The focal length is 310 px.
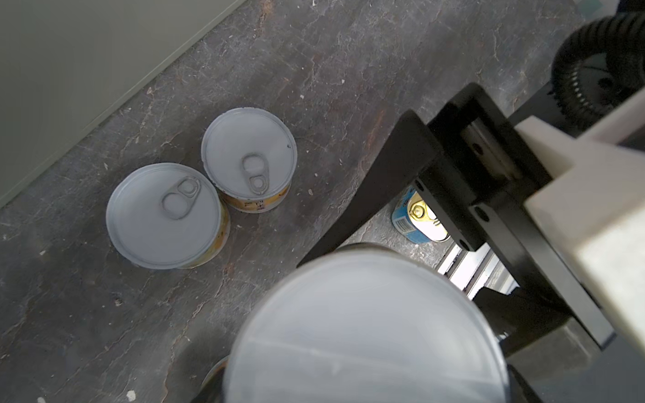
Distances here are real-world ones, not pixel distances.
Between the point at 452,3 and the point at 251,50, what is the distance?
28.5 centimetres

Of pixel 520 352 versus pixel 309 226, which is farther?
pixel 309 226

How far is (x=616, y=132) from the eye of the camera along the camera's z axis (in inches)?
2.23

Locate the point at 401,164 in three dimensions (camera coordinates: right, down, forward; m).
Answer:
(0.032, -0.013, 0.116)

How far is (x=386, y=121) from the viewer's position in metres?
0.36

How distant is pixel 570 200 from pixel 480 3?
0.49 m

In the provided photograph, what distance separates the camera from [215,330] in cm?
29.4

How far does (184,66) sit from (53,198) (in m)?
0.16

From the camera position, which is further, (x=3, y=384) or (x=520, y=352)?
(x=3, y=384)

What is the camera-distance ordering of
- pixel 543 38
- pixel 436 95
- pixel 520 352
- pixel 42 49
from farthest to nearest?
pixel 543 38 > pixel 436 95 > pixel 42 49 > pixel 520 352

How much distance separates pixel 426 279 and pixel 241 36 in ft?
1.14

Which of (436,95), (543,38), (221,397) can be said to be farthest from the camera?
(543,38)

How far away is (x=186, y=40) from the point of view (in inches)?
12.83

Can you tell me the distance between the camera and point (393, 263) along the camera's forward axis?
0.263 feet

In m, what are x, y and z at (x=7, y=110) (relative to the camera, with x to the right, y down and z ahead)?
(-0.204, -0.055, 0.235)

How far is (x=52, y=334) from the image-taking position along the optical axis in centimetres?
27.6

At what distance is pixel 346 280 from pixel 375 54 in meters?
0.36

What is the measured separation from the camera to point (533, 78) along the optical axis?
16.48 inches

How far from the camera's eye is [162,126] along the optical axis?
0.32m

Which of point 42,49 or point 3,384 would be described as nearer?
point 42,49

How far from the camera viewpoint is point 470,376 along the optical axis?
7.3 cm

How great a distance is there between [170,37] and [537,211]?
0.34 metres

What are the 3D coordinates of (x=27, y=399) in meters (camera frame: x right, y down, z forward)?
(-0.223, 0.143, 0.267)
